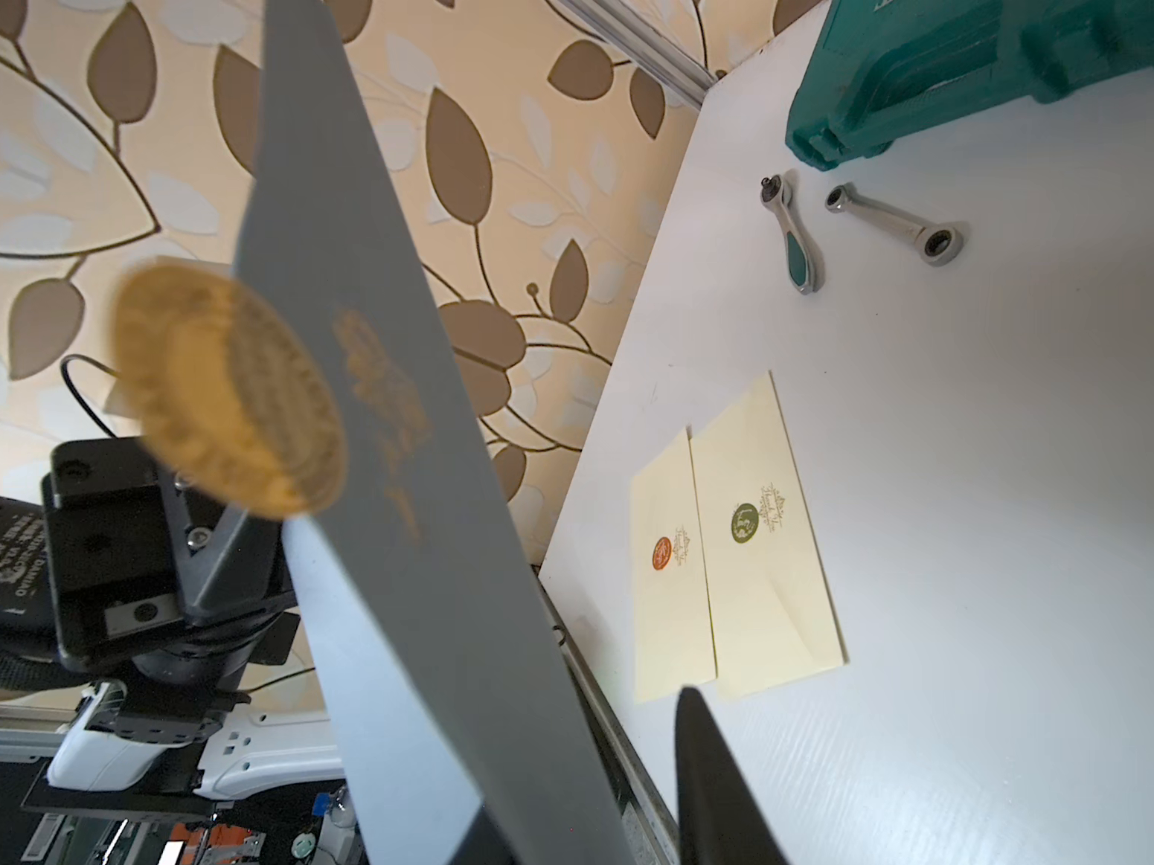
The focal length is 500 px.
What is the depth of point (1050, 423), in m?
0.233
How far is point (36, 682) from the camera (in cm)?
21.3
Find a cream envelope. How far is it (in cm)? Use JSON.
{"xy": [774, 624], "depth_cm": 33.8}
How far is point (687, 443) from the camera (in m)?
0.494
